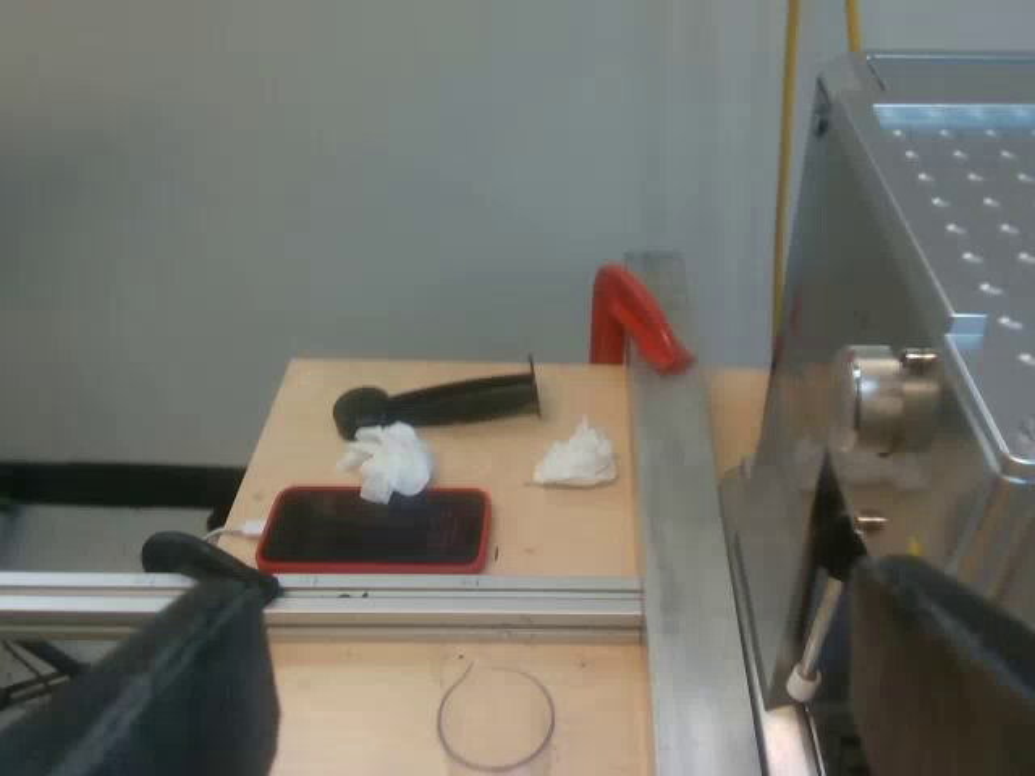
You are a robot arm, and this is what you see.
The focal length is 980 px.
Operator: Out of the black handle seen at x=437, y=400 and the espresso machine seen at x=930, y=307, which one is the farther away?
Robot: black handle
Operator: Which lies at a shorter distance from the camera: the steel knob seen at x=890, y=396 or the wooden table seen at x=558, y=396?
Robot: steel knob
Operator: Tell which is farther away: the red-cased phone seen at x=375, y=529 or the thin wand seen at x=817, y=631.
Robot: red-cased phone
